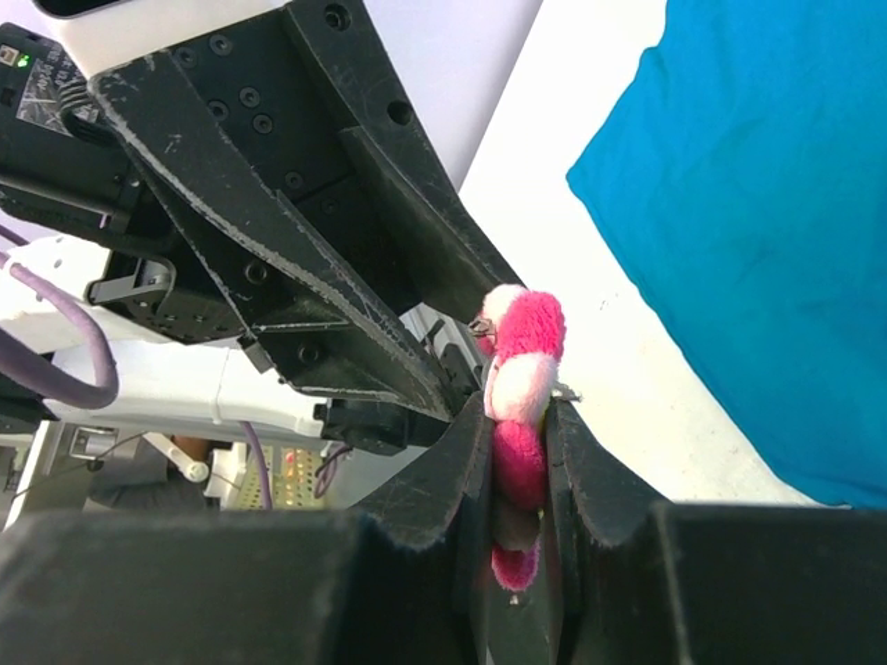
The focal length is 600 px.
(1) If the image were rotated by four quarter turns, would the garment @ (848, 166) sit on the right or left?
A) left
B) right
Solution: B
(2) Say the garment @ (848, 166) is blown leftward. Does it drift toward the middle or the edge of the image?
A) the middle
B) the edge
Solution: A
